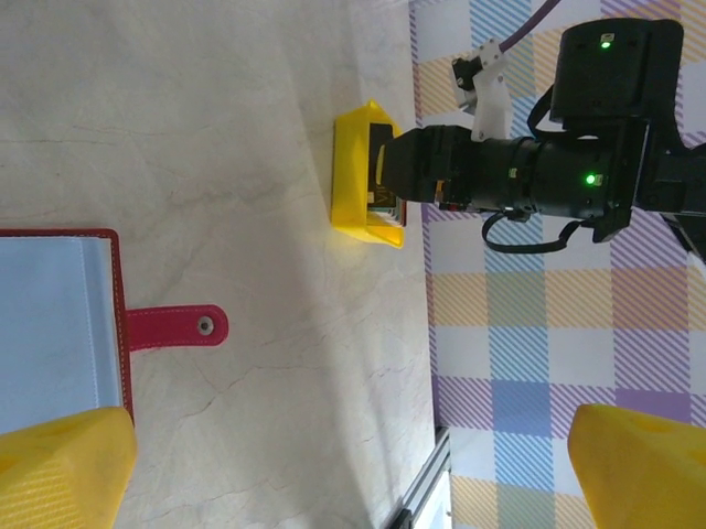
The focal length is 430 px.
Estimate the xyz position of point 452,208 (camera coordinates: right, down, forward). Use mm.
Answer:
(86, -47, 353)

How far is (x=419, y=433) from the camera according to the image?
61.1 centimetres

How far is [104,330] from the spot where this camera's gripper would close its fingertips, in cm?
15.7

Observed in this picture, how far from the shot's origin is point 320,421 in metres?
0.381

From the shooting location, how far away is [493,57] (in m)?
0.344

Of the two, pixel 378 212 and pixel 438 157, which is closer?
pixel 438 157

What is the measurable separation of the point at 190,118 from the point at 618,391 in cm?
66.9

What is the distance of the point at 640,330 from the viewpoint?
0.606 meters

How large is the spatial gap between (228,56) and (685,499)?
320 millimetres

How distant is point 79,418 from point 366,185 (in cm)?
33.1

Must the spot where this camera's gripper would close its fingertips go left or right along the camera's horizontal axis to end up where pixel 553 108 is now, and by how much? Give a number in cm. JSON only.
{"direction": "right", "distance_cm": 14.0}

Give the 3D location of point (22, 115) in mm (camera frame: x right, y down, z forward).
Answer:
(-137, -64, 182)

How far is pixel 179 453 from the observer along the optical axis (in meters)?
0.246

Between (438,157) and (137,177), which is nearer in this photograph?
(137,177)

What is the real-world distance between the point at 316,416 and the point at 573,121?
0.991 feet

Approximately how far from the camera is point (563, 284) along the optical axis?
25.49 inches

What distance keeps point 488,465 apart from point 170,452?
62.8 cm

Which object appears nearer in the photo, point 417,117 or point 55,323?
point 55,323

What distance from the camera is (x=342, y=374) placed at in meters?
0.419

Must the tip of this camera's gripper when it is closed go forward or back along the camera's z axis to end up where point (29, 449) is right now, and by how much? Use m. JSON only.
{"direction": "back", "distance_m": 0.021}

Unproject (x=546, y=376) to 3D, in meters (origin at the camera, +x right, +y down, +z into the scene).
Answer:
(0.310, 0.171, 0.667)

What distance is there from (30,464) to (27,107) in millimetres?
176

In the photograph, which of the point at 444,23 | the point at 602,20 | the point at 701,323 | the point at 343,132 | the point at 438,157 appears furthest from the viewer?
the point at 444,23

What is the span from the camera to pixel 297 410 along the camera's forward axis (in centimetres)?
35.1

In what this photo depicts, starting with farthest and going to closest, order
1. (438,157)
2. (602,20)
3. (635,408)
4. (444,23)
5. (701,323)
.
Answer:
1. (444,23)
2. (635,408)
3. (701,323)
4. (438,157)
5. (602,20)

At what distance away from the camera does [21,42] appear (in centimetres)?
18.2

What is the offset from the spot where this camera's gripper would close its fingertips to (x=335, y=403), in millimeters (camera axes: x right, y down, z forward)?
(-11, 94, 313)
